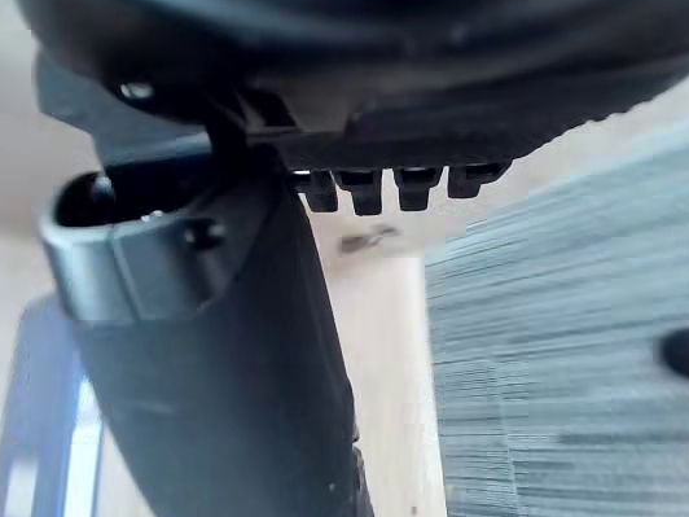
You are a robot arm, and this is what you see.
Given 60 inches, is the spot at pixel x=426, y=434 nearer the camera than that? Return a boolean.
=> true
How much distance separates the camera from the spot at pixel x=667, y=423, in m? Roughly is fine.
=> Approximately 0.48 meters.
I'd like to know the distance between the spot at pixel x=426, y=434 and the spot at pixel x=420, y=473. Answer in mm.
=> approx 60 millimeters
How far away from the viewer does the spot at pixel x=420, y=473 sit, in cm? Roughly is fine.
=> Somewhere near 62 centimeters.
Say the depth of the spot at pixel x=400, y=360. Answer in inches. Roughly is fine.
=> 27 inches from the camera.
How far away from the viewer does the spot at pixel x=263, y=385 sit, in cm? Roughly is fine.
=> The spot at pixel x=263, y=385 sits about 6 centimeters away.
